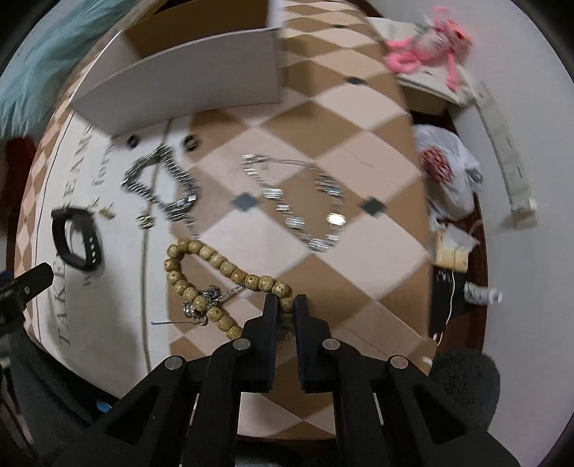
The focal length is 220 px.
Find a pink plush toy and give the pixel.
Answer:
(427,47)

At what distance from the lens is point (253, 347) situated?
75 millimetres

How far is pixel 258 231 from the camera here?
139mm

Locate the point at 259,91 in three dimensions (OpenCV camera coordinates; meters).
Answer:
(-0.020, -0.116, 0.138)

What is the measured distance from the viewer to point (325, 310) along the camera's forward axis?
0.132 metres

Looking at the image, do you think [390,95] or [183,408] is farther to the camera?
[390,95]

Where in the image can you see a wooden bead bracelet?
[215,263]

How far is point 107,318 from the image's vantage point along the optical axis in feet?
0.443

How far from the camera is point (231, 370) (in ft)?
0.195

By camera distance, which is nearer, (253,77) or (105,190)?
(253,77)

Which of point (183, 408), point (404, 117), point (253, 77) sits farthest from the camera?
point (404, 117)

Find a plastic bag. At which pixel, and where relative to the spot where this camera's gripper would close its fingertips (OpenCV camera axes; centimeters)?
(445,175), offset (39.0, -20.5, 29.0)

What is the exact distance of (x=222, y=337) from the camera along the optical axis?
132 mm

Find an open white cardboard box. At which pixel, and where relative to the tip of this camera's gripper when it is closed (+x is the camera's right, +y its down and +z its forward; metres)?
(187, 86), offset (-0.074, -0.154, -0.007)

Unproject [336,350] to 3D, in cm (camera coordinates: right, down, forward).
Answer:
(1.8, 3.7, 6.9)

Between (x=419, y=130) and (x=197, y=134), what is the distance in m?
0.657

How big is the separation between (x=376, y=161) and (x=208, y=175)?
11.9 centimetres

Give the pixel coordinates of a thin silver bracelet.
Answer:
(297, 200)

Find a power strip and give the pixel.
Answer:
(509,150)

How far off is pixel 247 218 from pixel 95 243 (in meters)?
0.136

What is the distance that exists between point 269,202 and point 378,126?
106 millimetres

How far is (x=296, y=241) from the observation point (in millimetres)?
137

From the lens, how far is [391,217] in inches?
5.37
